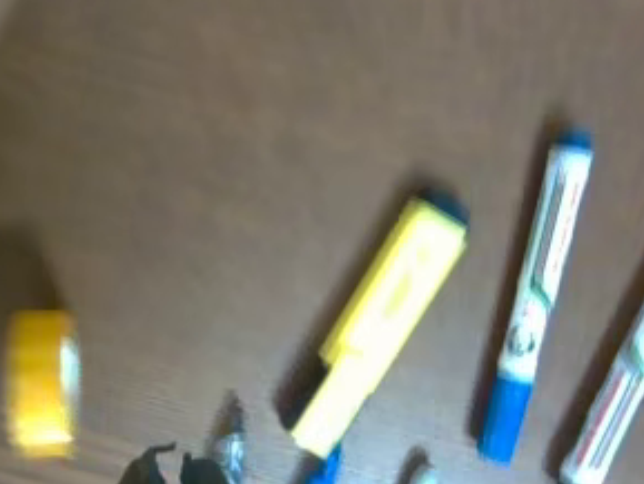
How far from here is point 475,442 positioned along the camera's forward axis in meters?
0.338

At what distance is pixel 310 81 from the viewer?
0.300 m

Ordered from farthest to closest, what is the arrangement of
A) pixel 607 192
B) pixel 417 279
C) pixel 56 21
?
pixel 607 192 → pixel 417 279 → pixel 56 21

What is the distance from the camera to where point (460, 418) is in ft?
1.098

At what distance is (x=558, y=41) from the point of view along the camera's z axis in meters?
0.322

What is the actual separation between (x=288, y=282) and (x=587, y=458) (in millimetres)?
147

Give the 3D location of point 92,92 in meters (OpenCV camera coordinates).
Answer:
(-0.093, -0.061, 0.281)

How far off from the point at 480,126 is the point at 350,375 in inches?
4.61

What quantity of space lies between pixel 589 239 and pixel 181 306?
17.7cm

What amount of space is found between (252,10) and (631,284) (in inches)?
7.93

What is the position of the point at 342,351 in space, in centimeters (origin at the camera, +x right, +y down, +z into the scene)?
(0.7, 4.4, 30.2)

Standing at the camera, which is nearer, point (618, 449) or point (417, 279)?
point (417, 279)

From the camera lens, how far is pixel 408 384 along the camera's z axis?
32.7 centimetres

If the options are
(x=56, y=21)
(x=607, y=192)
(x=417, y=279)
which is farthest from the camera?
(x=607, y=192)

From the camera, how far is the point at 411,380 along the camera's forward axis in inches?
12.88

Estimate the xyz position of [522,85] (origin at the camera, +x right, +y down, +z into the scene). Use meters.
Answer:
(0.081, -0.065, 0.321)

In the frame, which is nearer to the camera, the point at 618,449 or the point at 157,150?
the point at 157,150

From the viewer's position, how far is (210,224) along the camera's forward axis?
0.978 feet

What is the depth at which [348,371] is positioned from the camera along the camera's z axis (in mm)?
302

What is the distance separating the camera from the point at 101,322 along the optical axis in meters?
0.293

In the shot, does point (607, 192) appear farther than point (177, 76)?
Yes

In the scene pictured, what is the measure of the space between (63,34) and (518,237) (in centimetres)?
20.8

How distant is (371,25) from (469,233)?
0.316 ft
